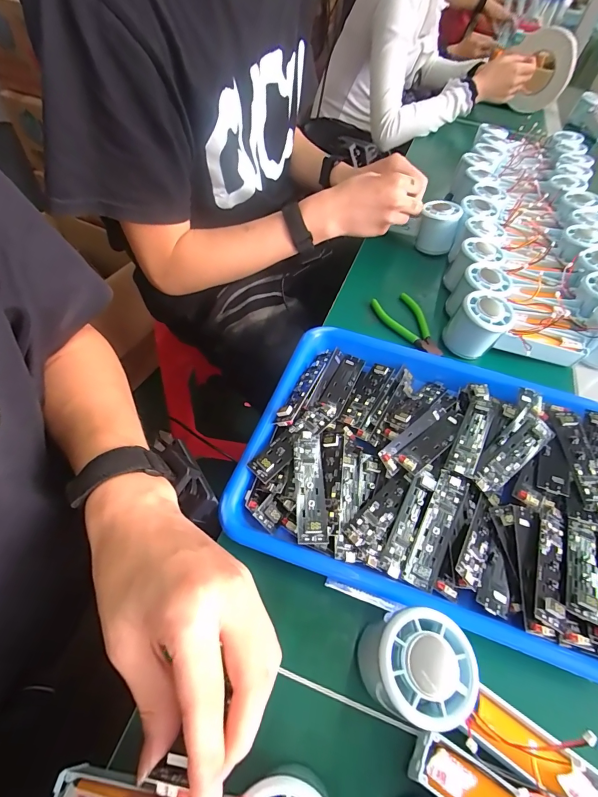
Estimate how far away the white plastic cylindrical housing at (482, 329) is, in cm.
43.5
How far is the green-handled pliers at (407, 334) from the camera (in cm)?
47.5
